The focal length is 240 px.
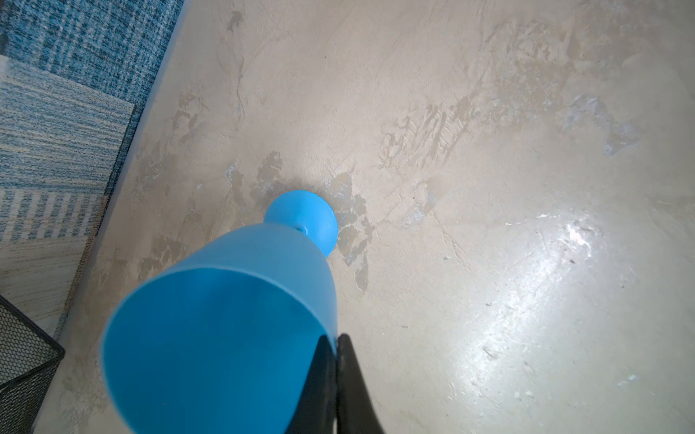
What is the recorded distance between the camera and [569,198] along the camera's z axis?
8.27 inches

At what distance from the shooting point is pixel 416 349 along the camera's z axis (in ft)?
0.805

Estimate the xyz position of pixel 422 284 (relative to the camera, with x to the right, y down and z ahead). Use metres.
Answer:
(0.088, 0.069, 0.242)

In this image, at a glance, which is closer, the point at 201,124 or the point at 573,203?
the point at 573,203

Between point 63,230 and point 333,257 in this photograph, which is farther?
point 63,230

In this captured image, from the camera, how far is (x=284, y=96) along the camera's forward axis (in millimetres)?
270

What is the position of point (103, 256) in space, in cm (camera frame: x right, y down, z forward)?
(-32.8, 6.3, 34.7)

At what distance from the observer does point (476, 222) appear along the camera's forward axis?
0.228m

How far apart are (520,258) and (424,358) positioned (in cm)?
12.9

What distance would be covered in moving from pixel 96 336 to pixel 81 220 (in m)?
0.162

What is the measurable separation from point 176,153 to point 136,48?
0.433 ft

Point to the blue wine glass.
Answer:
(225, 319)

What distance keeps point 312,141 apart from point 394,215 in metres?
0.114

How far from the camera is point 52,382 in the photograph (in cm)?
38.4

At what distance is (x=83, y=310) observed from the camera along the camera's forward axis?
14.24 inches

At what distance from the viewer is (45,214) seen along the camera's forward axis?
1.013 feet

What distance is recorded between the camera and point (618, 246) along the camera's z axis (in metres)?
0.203

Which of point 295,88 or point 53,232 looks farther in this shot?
point 53,232
